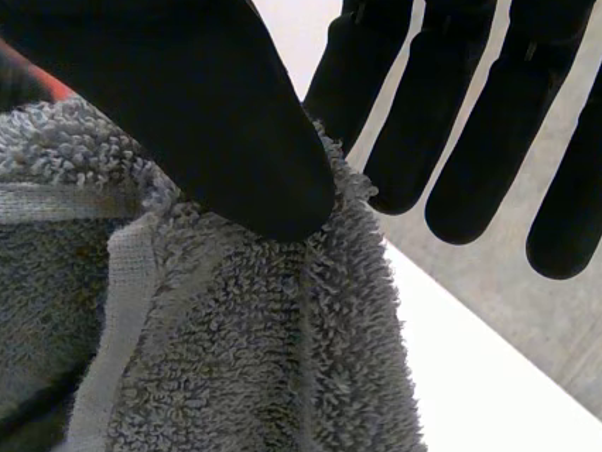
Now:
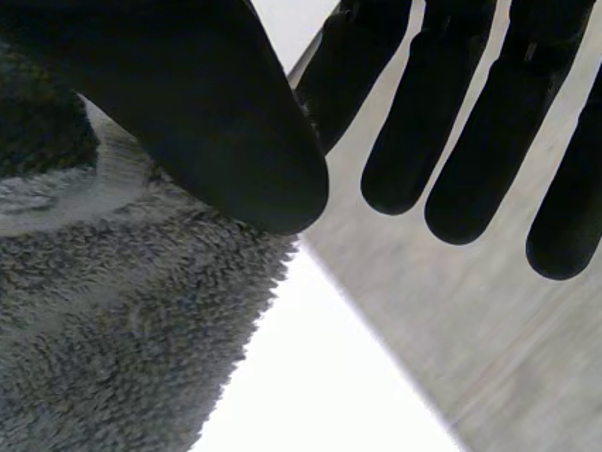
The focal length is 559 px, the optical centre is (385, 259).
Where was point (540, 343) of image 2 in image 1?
out of view
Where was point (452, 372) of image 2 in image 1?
[558, 336]
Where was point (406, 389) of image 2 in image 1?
[519, 358]
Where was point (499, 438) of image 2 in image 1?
out of view
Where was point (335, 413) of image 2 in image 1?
[474, 386]
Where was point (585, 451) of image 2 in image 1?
out of view
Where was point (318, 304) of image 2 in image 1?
[424, 294]
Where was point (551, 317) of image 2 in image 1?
out of view
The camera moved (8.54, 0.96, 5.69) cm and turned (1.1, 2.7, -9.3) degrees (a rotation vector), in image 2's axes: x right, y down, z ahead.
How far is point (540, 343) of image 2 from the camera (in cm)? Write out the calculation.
In image 1: out of view, so can't triangulate
Depth: about 59.7 cm
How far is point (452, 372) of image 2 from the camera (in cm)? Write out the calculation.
In image 1: (558, 336)
Lens distortion: small
With the camera's turn undone = (558, 336) rotated by (-1.1, -2.7, 9.3) degrees = (515, 370)
Parallax in x = 515 - 452 = 63 px
Pixels from centre = 515 - 385 = 130 px
Depth = (focal length * move right - pixels from centre * move ahead) / parallax = (559 * 8.54 - 130 * 5.69) / 63 = (4773.86 - 739.7) / 63 = 4034.16 / 63 = 64.0 cm
